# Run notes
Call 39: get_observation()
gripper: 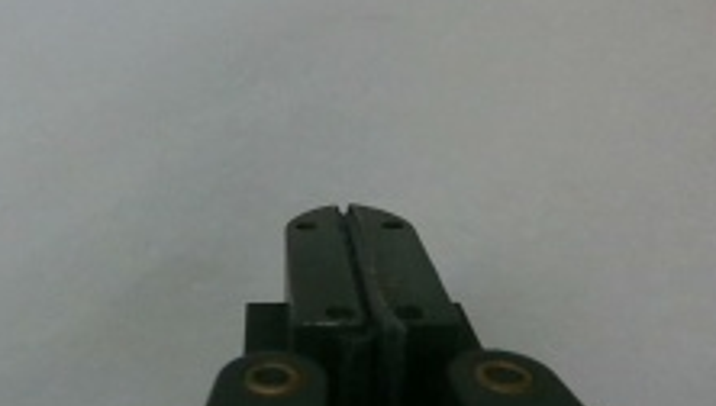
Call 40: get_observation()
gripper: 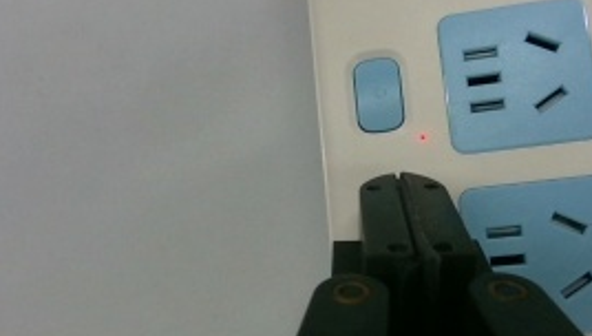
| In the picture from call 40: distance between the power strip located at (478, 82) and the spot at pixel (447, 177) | 2.4 centimetres |
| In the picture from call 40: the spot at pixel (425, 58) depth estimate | 11.3 centimetres |
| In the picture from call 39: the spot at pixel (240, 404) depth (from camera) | 6.7 centimetres |
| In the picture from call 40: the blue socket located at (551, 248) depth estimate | 9.9 centimetres |
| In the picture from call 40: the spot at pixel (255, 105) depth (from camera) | 15.7 centimetres |
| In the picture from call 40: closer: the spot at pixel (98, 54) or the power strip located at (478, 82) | the power strip located at (478, 82) |
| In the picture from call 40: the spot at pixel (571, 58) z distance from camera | 10.3 centimetres |
